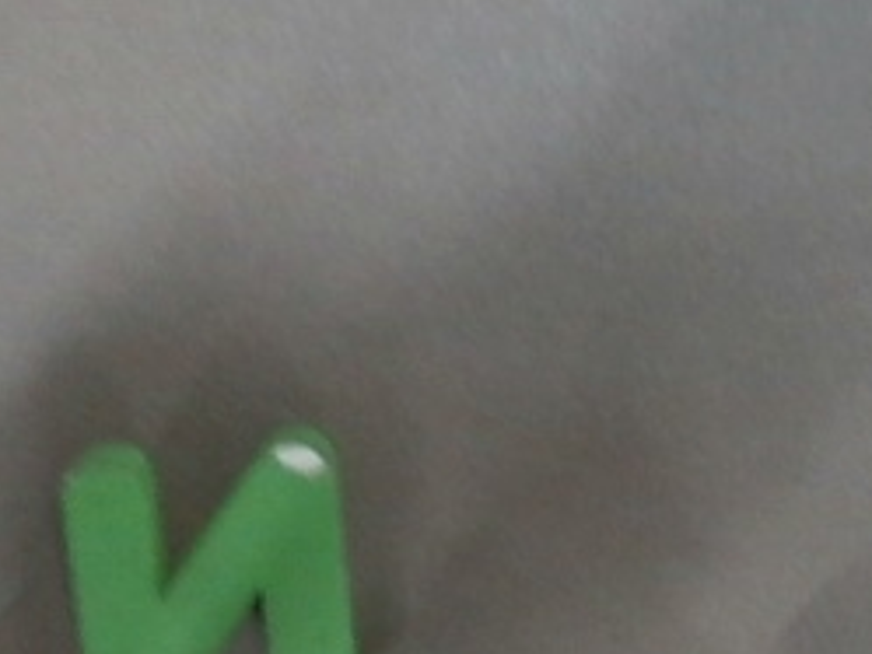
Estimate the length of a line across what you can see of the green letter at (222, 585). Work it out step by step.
Actual size ≈ 3.0 cm
Opposite edges: (73, 597), (346, 576)
Size in pixels = √((346 − 73)² + (597 − 576)²) = 274 px
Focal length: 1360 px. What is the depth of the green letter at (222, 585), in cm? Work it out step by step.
Depth = focal length × actual size ÷ size in pixels = 1360 × 3.0 ÷ 274 = 14.9 cm
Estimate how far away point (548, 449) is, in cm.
15.2
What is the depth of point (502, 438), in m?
0.15
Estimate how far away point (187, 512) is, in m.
0.15
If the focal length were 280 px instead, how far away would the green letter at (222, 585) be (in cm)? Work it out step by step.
Depth = focal length × actual size ÷ size in pixels = 280 × 3.0 ÷ 274 = 3.1 cm
